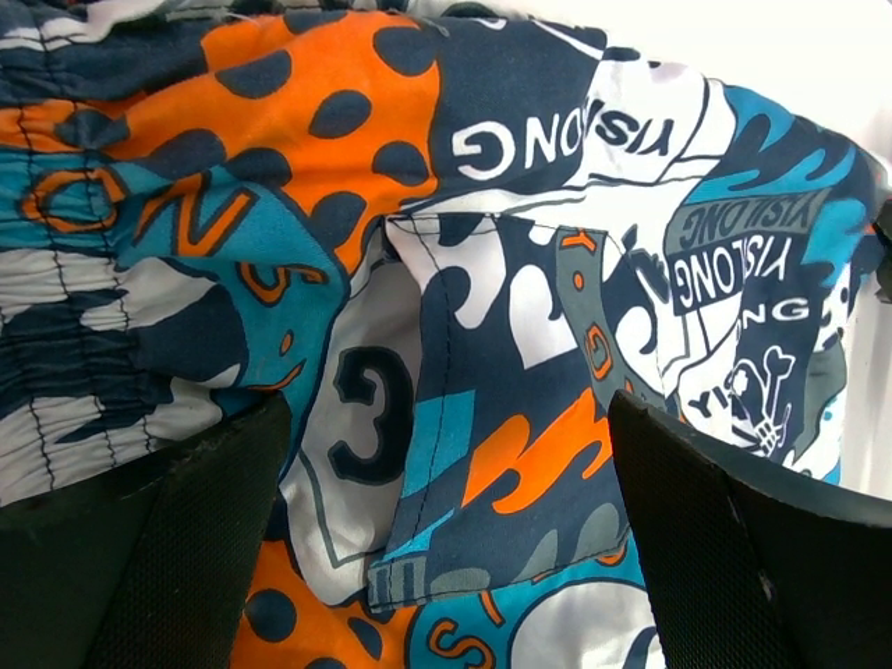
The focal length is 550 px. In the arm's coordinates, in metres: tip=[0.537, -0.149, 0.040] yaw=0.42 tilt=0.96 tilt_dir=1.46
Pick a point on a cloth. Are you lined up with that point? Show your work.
Cloth: at (441, 230)
Where the gripper would land if it went straight down: (443, 403)
Offset right in the picture: about -0.001 m
Offset up in the picture: about 0.047 m
Picture right, in the arm's axes = (cos(yaw), sin(yaw)) = (cos(0.42), sin(0.42)) = (0.913, 0.408)
Picture up, in the arm's axes = (-sin(yaw), cos(yaw)) = (-0.408, 0.913)
Move = offset right * picture right + offset up * picture up = -0.001 * (0.913, 0.408) + 0.047 * (-0.408, 0.913) = (-0.020, 0.043) m
Target = tip + move = (0.537, -0.149) + (-0.020, 0.043) = (0.517, -0.106) m
Distance to move = sqrt((-0.020)^2 + 0.043^2) = 0.047 m
Lined up (within 0.02 m)? 0.047 >= 0.02, so no
